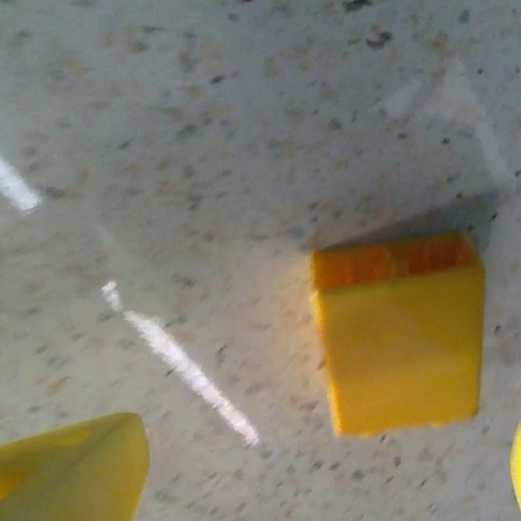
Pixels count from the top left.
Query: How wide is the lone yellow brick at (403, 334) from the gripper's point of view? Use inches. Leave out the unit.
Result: 1.2
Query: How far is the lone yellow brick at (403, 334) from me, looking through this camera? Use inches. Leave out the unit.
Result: 3.6
